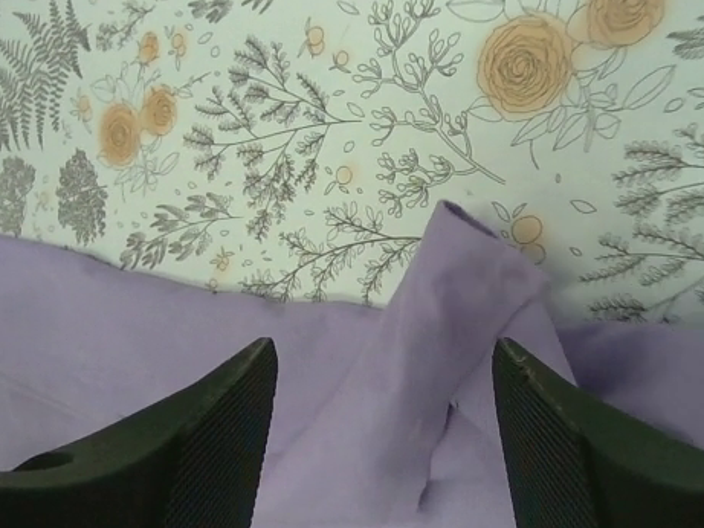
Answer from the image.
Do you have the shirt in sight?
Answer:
Yes.
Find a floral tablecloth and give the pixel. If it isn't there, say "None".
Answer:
(359,55)
